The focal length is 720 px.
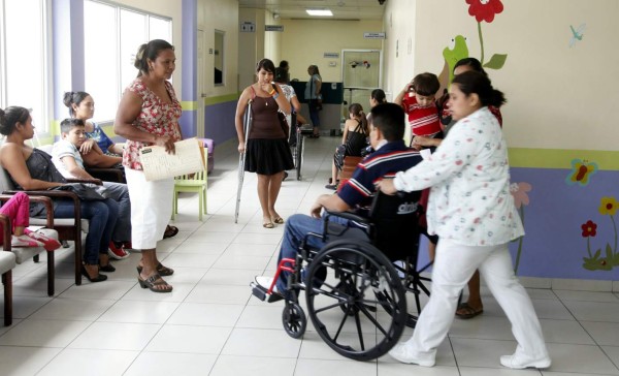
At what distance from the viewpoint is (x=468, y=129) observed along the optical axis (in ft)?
10.5

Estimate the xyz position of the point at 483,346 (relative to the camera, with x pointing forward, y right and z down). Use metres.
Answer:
(3.73, 0.90, 0.82)

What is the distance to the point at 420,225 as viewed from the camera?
381 cm

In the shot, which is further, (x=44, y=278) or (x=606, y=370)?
(x=44, y=278)

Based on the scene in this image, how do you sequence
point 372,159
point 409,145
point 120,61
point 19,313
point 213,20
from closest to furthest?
point 372,159 < point 19,313 < point 409,145 < point 120,61 < point 213,20

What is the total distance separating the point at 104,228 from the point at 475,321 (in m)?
2.53

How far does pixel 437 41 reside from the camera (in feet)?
15.5

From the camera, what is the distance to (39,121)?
21.0 ft

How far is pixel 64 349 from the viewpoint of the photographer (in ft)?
11.7

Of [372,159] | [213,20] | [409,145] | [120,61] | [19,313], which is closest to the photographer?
[372,159]

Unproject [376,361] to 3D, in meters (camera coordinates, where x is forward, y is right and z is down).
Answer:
(3.49, 0.32, 0.83)

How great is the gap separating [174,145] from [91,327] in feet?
3.94

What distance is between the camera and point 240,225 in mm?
6539

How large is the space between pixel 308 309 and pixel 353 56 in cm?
1753

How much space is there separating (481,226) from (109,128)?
546 cm

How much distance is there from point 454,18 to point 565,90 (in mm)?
851

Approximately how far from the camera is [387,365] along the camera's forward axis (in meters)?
3.45

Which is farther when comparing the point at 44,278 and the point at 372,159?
the point at 44,278

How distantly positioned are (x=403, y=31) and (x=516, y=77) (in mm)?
2160

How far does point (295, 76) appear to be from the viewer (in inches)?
841

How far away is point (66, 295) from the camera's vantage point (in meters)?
4.42

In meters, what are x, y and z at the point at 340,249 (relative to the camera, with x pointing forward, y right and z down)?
(3.30, 0.14, 0.28)

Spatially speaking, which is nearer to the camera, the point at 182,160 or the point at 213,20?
the point at 182,160
